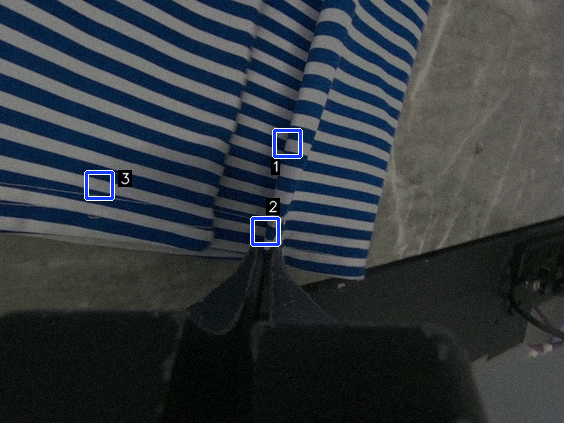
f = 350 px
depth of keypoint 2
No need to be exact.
Around 0.17 m.
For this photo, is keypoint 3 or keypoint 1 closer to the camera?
Keypoint 3, I think.
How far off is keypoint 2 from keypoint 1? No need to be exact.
About 0.04 m.
